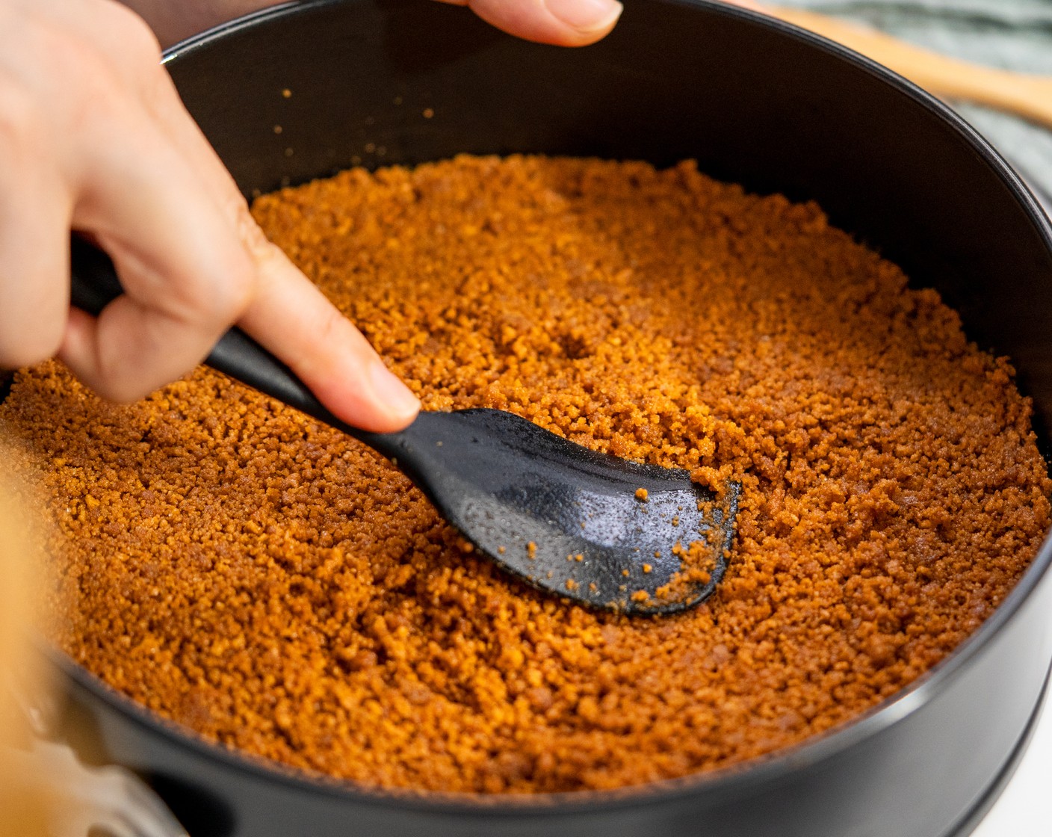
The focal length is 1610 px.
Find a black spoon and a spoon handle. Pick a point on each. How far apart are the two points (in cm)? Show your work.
Black spoon: at (518, 486), depth ≈ 38.3 cm
Spoon handle: at (224, 353), depth ≈ 35.5 cm
Offset across the image ≈ 7.2 cm
Depth offset = 38.3 − 35.5 = 2.8 cm
Total distance = √(offset across the image² + depth offset²) = √(7.2² + 2.8²) = 7.7 cm
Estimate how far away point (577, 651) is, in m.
0.363
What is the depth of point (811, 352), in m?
0.442
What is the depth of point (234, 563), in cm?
38.4
